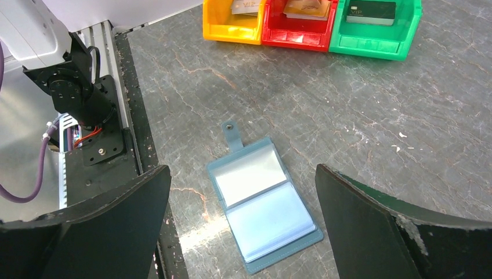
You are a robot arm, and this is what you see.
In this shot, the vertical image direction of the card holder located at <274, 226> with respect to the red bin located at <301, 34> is down.
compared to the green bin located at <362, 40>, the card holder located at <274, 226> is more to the left in this shot.
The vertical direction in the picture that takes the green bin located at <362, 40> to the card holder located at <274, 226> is down.
